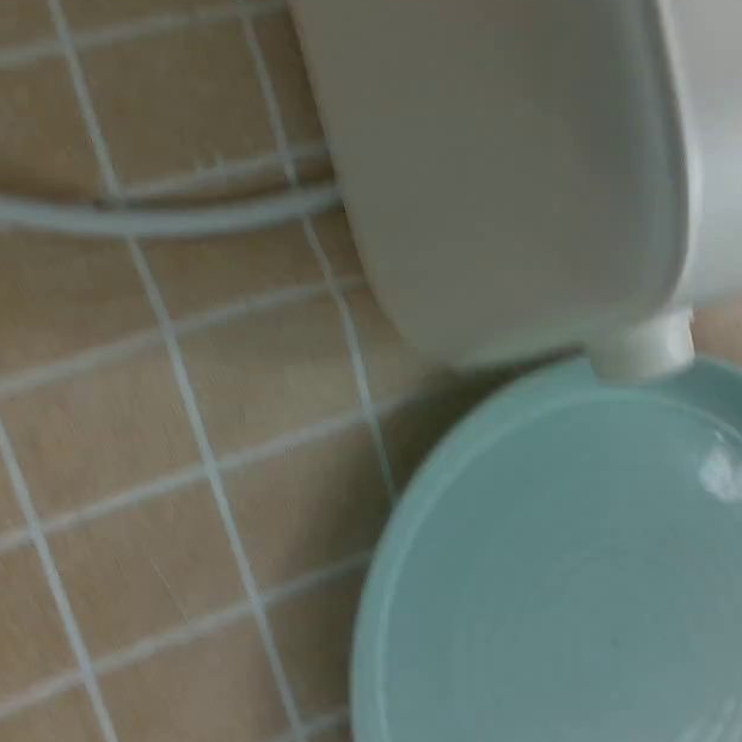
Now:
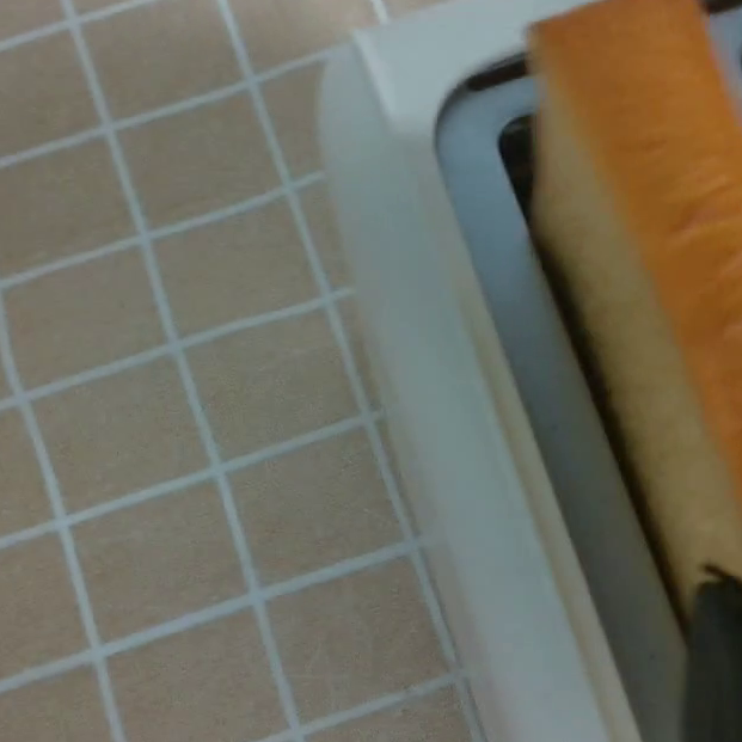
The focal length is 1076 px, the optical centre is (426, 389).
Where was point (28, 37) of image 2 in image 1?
out of view
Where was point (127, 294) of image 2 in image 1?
out of view
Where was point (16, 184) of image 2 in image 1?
out of view
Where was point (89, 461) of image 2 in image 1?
out of view
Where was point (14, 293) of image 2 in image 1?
out of view
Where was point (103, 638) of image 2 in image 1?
out of view
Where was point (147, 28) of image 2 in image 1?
out of view
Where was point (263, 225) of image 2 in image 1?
out of view
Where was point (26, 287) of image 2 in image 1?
out of view
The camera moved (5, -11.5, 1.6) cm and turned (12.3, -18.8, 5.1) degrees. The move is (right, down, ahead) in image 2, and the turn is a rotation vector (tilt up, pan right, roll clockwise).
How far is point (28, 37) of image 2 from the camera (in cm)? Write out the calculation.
Match in image 1: out of view, so can't triangulate
Depth ~ 33.0 cm
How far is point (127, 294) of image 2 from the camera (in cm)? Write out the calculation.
Match in image 1: out of view, so can't triangulate
Depth ~ 31.0 cm
